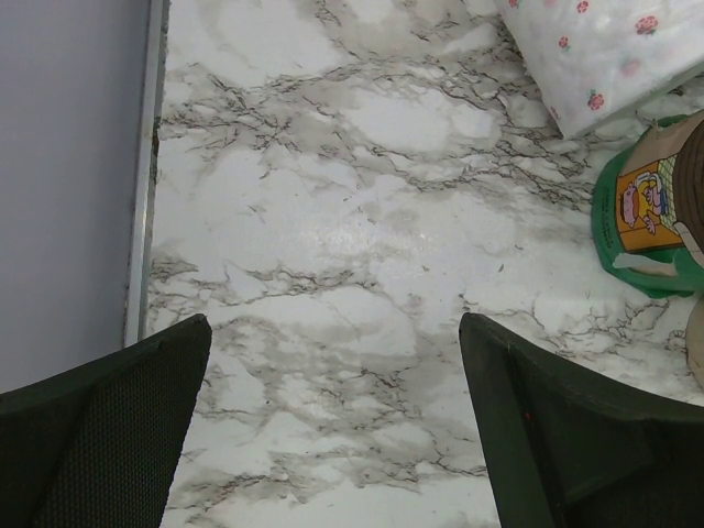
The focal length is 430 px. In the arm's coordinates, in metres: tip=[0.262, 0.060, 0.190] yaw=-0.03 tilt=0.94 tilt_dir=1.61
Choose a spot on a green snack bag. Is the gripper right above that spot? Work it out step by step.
Green snack bag: at (649, 191)
Where the gripper would land: (367, 309)
Offset right in the image ~ 0.163 m
Offset up in the image ~ 0.066 m
Image right, in the arm's axes = (cos(yaw), sin(yaw)) = (cos(-0.03), sin(-0.03)) = (1.000, -0.030)
Image up, in the arm's axes = (-sin(yaw), cos(yaw)) = (0.030, 1.000)
Move = offset right * image right + offset up * image up = 0.163 * (1.000, -0.030) + 0.066 * (0.030, 1.000) = (0.165, 0.061) m
New position = tip + move = (0.262, 0.060) + (0.165, 0.061) = (0.427, 0.121) m
Length of the move = sqrt(0.165**2 + 0.061**2) = 0.176 m
Lined up (within 0.02 m)? 0.176 >= 0.02, so no
